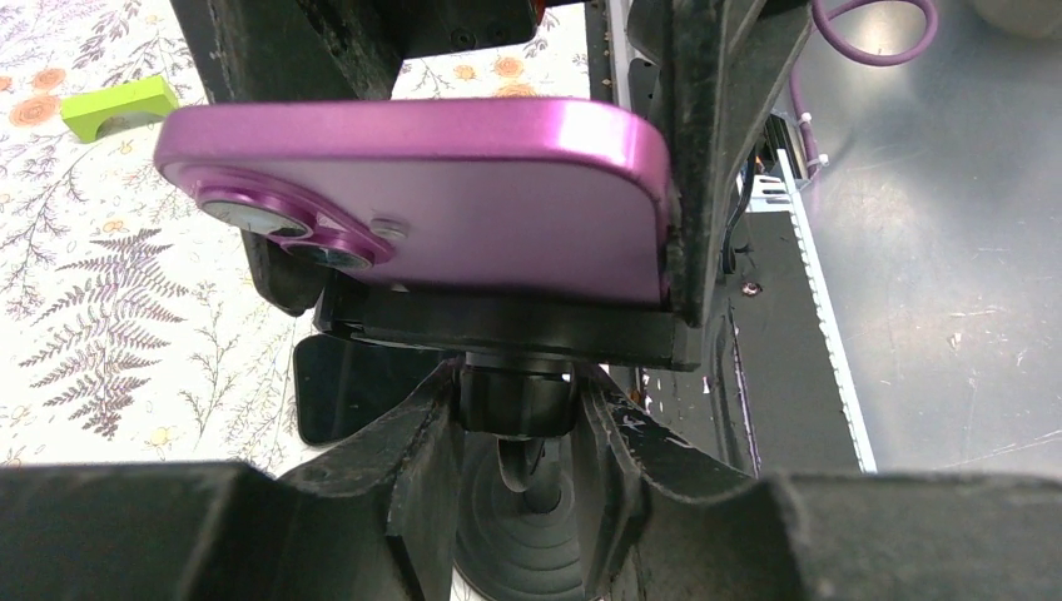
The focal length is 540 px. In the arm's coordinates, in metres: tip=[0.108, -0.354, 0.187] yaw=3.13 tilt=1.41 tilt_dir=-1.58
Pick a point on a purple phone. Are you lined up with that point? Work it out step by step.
Purple phone: at (492, 194)
Going straight down, the gripper lands at: (525, 373)
Offset right in the image: about -0.003 m
Offset up in the image: about -0.013 m (measured parallel to the ground, though from here the point appears above the landing spot)
Image right, in the arm's axes = (cos(yaw), sin(yaw)) = (cos(3.13), sin(3.13)) = (-1.000, 0.012)
Image up, in the arm's axes = (-sin(yaw), cos(yaw)) = (-0.012, -1.000)
Move = offset right * image right + offset up * image up = -0.003 * (-1.000, 0.012) + (-0.013) * (-0.012, -1.000) = (0.003, 0.013) m
Goal = tip + move = (0.108, -0.354) + (0.003, 0.013) = (0.111, -0.341) m
Distance to move = sqrt(0.003^2 + 0.013^2) = 0.013 m
Lined up (within 0.02 m)? 0.013 < 0.02, so yes
